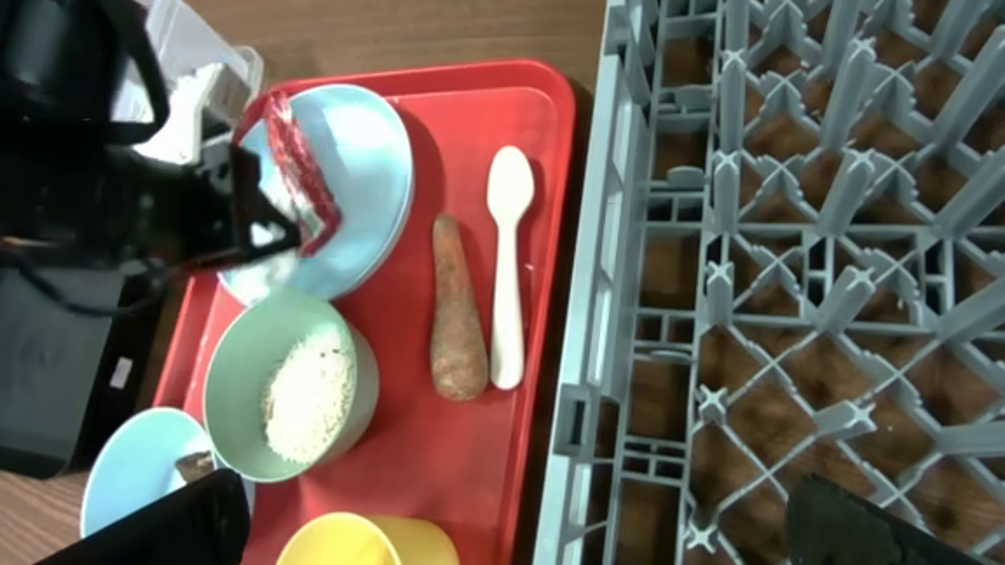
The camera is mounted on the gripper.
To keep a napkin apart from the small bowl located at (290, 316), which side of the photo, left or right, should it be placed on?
right
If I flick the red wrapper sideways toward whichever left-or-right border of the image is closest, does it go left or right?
left
